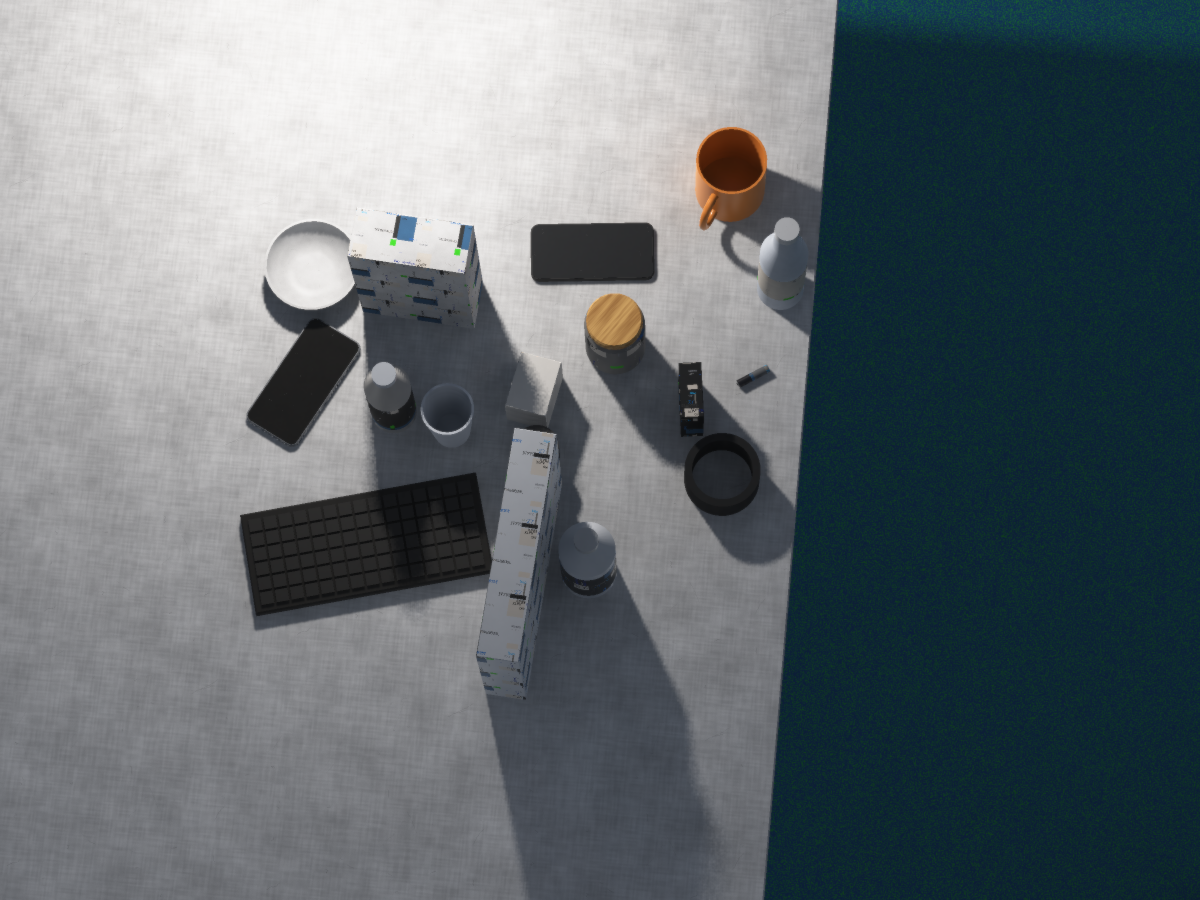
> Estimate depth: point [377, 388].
About 13.4 feet
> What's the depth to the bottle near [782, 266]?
About 13.4 feet
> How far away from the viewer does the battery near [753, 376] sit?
About 13.8 feet
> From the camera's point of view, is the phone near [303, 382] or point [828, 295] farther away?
Point [828, 295]
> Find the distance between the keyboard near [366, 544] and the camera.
About 13.6 feet
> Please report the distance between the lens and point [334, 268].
About 14.0 feet
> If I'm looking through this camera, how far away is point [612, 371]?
About 13.8 feet
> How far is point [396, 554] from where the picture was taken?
About 13.6 feet
